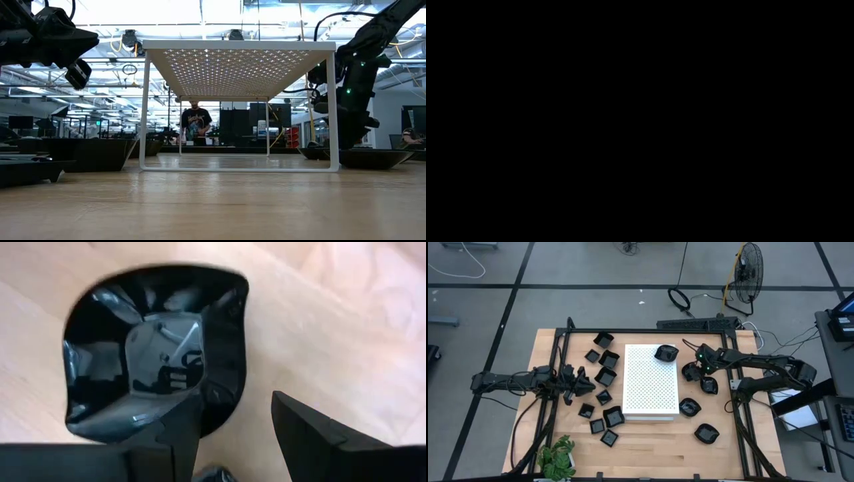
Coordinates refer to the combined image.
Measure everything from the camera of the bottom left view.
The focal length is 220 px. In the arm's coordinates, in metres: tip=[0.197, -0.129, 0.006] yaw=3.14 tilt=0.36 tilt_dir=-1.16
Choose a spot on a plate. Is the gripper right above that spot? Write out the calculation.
Plate: pixel (153, 349)
Where the gripper would land: (236, 396)
Offset right in the image ≈ -0.046 m
Offset up in the image ≈ 0.026 m
Image right, in the arm's axes = (cos(yaw), sin(yaw)) = (cos(3.14), sin(3.14)) = (-1.000, 0.002)
Image up, in the arm's axes = (-sin(yaw), cos(yaw)) = (-0.002, -1.000)
Move = offset right × image right + offset up × image up = -0.046 × (-1.000, 0.002) + 0.026 × (-0.002, -1.000) = (0.046, -0.026) m
Target = tip + move = (0.197, -0.129) + (0.046, -0.026) = (0.243, -0.155) m
Distance to move = √(0.046² + (-0.026)²) = 0.053 m
Lined up (within 0.02 m)? 0.053 ≥ 0.02, so no
